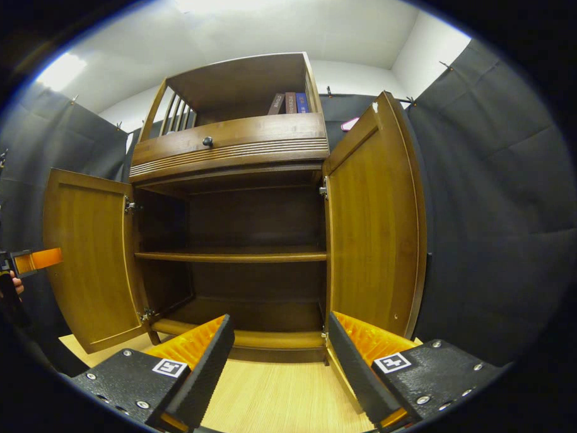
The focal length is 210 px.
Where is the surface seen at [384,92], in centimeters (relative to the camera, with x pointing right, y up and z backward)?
(10.8, 15.4, -16.3)

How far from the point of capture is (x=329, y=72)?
1167 mm

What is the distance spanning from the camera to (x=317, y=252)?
1.637 feet

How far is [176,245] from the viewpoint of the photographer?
0.71m

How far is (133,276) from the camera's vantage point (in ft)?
1.52

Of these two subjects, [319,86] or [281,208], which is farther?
[319,86]

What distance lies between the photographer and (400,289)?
0.556 feet

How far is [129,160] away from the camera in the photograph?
112.4cm

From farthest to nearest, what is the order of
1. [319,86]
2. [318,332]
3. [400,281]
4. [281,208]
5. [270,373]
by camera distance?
[319,86]
[281,208]
[318,332]
[270,373]
[400,281]

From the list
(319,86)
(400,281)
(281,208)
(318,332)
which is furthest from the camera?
(319,86)

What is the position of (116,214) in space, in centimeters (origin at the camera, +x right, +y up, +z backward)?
(-49.5, 0.9, -43.0)

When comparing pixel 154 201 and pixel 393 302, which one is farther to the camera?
pixel 154 201

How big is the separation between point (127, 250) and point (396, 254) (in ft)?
2.16

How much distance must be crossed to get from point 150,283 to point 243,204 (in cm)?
50.5

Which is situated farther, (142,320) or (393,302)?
(142,320)

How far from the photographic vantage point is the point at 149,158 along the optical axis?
0.48 metres

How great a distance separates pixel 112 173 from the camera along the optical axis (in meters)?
0.99

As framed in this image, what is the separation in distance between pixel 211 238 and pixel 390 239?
29.98 inches

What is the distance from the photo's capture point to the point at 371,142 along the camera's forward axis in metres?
0.22

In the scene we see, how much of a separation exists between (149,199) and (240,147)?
0.39 metres

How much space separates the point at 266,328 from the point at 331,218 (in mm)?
448

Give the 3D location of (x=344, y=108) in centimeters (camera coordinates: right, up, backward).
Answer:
(36.3, 76.8, -107.5)

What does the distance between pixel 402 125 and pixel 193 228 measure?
0.87 meters
